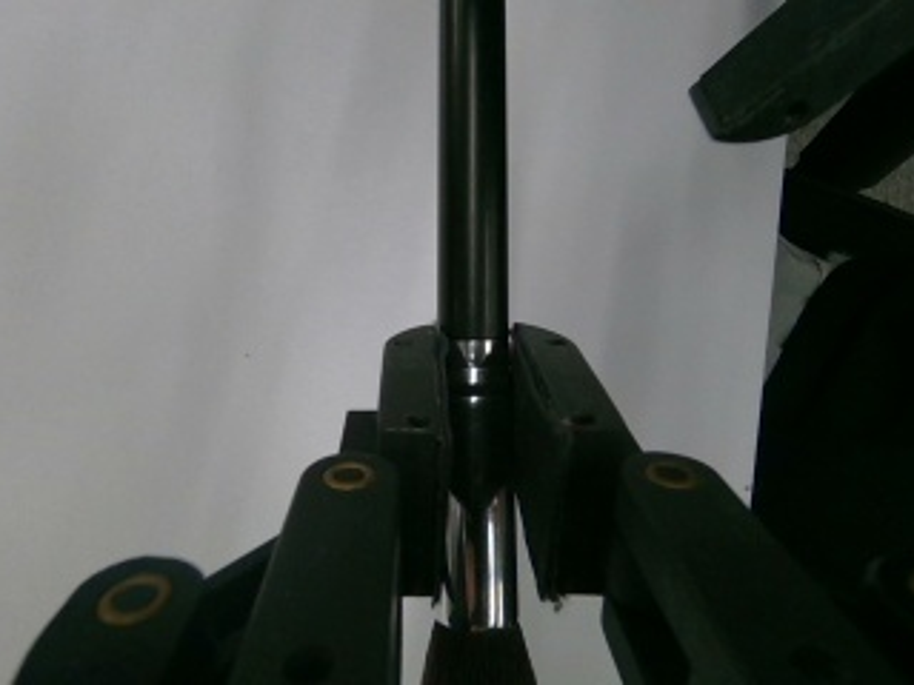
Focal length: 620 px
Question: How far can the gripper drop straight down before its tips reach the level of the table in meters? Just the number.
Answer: 0.086

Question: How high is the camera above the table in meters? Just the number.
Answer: 0.197

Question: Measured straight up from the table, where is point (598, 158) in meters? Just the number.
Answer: 0.000

